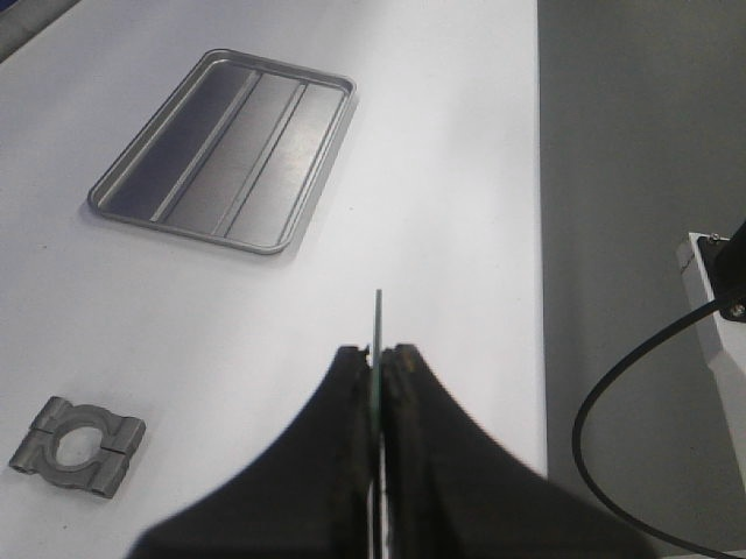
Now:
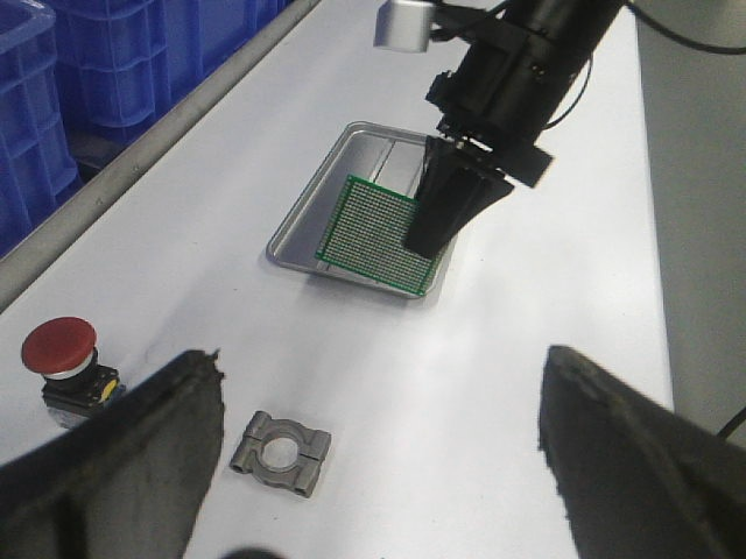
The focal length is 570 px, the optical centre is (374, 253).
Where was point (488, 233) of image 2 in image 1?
[360, 180]
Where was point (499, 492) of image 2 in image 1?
hidden
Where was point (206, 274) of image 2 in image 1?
[8, 228]
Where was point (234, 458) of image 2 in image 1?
[16, 456]
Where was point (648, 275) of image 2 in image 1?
[526, 225]
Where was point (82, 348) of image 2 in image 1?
out of view
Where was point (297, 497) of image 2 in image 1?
[97, 499]
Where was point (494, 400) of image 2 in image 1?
hidden
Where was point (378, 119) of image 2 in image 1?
[245, 48]
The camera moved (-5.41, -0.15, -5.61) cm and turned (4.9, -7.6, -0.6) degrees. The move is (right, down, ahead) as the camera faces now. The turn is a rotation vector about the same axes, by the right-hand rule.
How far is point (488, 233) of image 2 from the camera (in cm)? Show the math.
Same point in image 1: (360, 180)
Lens distortion: small
Without the rotation = (360, 180) rotated by (-4.9, 7.6, 0.6) degrees = (436, 229)
Parallax in x = 436 - 488 = -52 px
Pixels from centre = 436 - 374 = 62 px
Depth = (focal length * move right - pixels from centre * move ahead) / parallax = (570 * (-5.41) - 62 * (-5.61)) / (-52) = (-3083.7 - (-347.82)) / (-52) = -2735.88 / (-52) = 52.6 cm
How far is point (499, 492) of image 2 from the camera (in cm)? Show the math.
Same point in image 1: hidden, so can't triangulate
Depth ~ 35.0 cm
